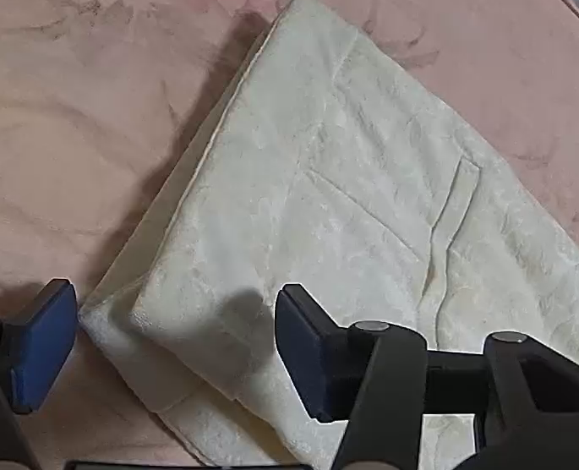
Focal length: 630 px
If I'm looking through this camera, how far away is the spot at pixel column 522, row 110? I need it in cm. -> approx. 42.7 centimeters
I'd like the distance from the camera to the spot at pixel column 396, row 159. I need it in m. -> approx. 0.239 meters
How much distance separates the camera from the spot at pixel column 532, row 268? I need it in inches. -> approx. 10.2 inches
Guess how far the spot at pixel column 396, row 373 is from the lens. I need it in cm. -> approx. 9.2 centimeters
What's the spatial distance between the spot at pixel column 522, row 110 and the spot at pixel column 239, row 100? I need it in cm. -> approx. 29.4 centimeters
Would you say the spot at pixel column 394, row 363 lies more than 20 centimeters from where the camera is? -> no
